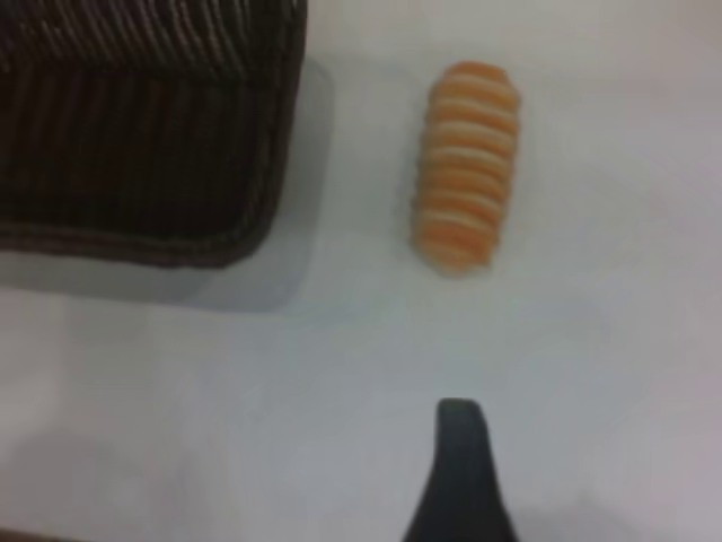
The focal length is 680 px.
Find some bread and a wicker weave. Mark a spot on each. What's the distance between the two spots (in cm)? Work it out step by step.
Bread: pixel (472, 119), depth ≈ 44.2 cm
Wicker weave: pixel (147, 110), depth ≈ 50.9 cm
Offset across the image ≈ 22.9 cm
Depth offset = 50.9 - 44.2 = 6.7 cm
Total distance = sqrt(offset across the image^2 + depth offset^2) = sqrt(22.9^2 + 6.7^2) = 23.9 cm
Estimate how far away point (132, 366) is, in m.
0.453
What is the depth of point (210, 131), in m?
0.499
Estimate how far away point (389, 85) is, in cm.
50.4
